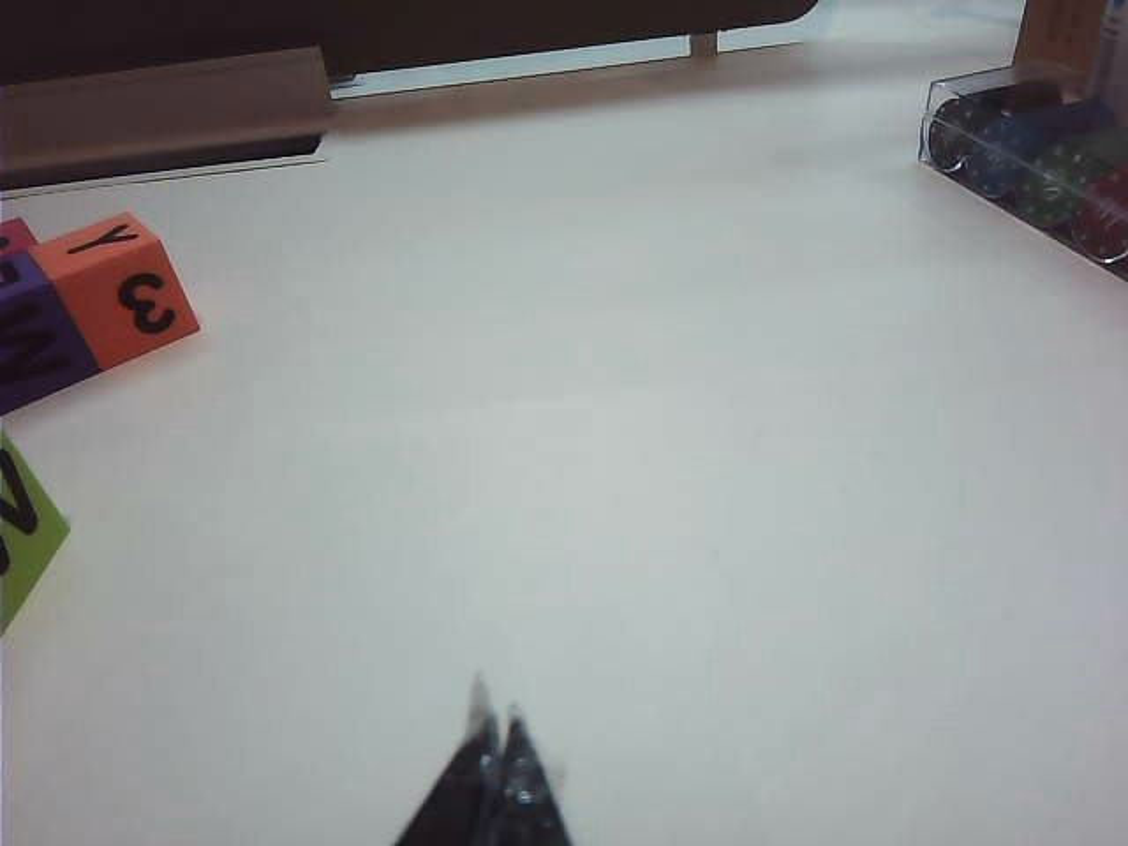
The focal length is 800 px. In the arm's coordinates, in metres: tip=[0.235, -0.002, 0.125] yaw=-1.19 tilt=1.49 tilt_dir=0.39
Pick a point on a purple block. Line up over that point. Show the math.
Purple block: at (44, 353)
Spot straight below the gripper: below the image
Offset right in the image ≈ -0.248 m
Offset up in the image ≈ 0.253 m
Image right, in the arm's axes = (cos(yaw), sin(yaw)) = (cos(-1.19), sin(-1.19)) = (0.372, -0.928)
Image up, in the arm's axes = (-sin(yaw), cos(yaw)) = (0.928, 0.372)
Move = offset right × image right + offset up × image up = -0.248 × (0.372, -0.928) + 0.253 × (0.928, 0.372) = (0.143, 0.324) m
Target = tip + move = (0.235, -0.002) + (0.143, 0.324) = (0.378, 0.322) m
Length of the move = √(0.143² + 0.324²) = 0.354 m
Lined up to begin with (within 0.02 m)? 0.354 ≥ 0.02, so no
